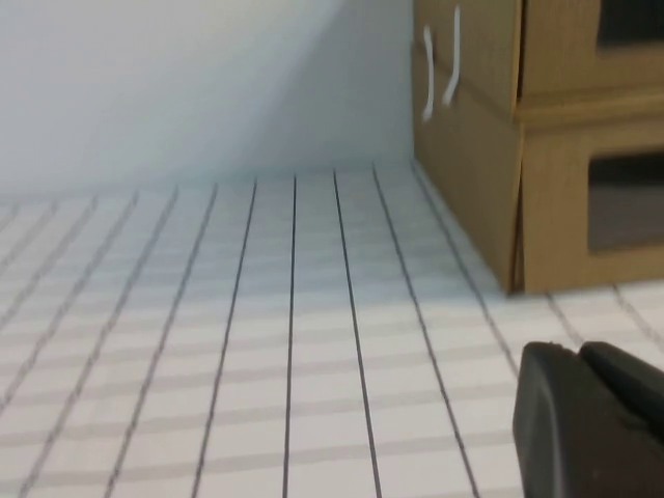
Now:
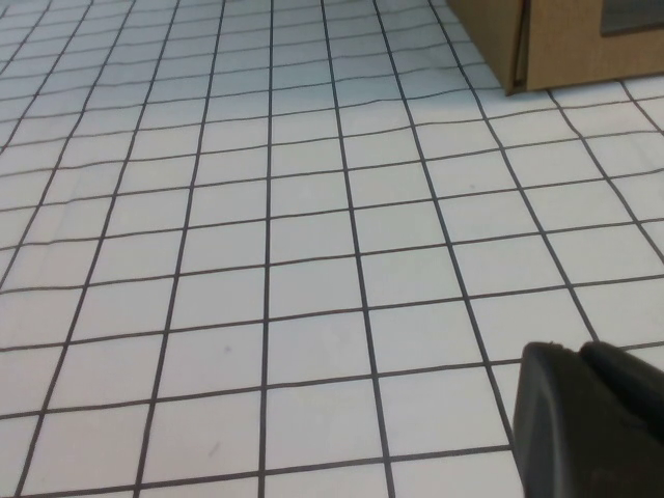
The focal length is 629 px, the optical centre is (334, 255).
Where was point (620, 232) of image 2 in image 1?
hidden
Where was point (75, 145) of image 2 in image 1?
[112, 333]
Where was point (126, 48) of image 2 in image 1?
[165, 246]
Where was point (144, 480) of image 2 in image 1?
out of view
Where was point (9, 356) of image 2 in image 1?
out of view
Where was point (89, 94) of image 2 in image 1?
[130, 287]
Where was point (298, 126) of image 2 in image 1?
[317, 319]
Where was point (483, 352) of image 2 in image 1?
out of view
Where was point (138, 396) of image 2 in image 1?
out of view
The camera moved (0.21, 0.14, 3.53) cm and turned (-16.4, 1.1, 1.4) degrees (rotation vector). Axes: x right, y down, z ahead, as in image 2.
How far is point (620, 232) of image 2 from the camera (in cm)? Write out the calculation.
Match in image 1: hidden, so can't triangulate
Estimated depth: about 32.0 cm
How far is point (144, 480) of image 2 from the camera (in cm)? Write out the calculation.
Match in image 1: out of view, so can't triangulate
Estimated depth: about 24.9 cm
